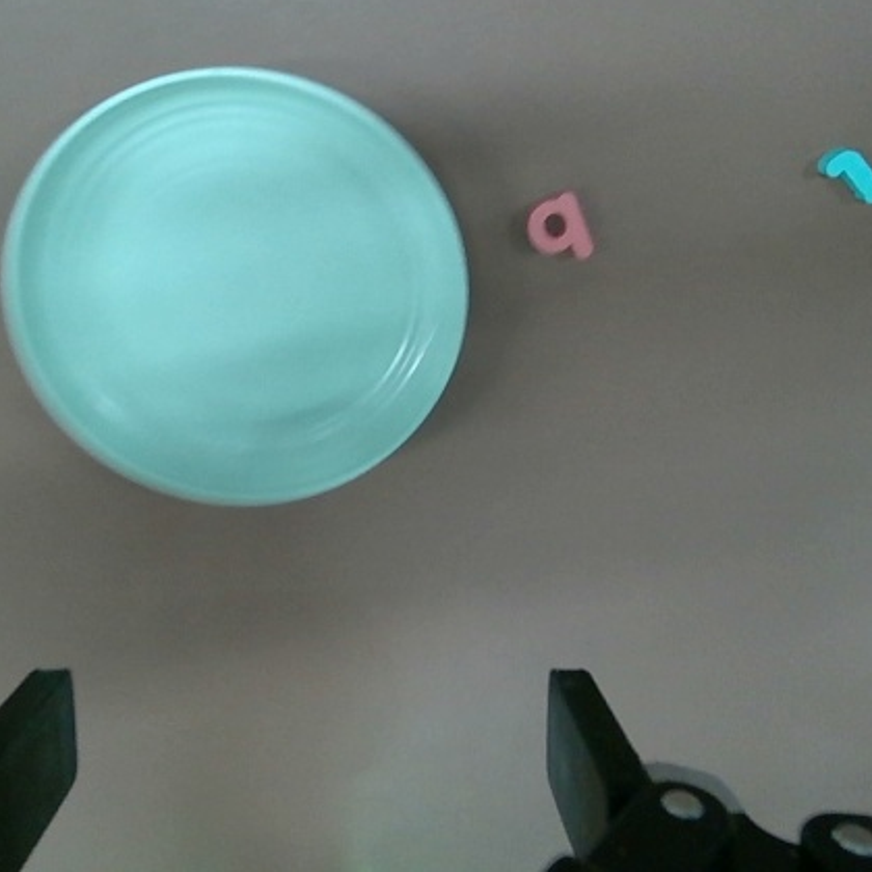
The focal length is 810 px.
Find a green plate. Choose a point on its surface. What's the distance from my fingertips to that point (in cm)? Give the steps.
Where the fingertips would meet: at (313, 687), depth ≈ 16.4 cm
Green plate: at (235, 285), depth ≈ 36.3 cm
Ahead = object depth - fingertip depth = 36.3 - 16.4 = 19.9 cm
Right of the fingertips ≈ -4.7 cm
Down from the fingertips ≈ -10.6 cm
Distance = √(ahead² + right² + down²) = √(19.9² + (-4.7)² + (-10.6)²) = 23.0 cm
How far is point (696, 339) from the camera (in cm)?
39.5
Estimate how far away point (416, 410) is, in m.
0.374
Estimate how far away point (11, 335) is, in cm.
37.2
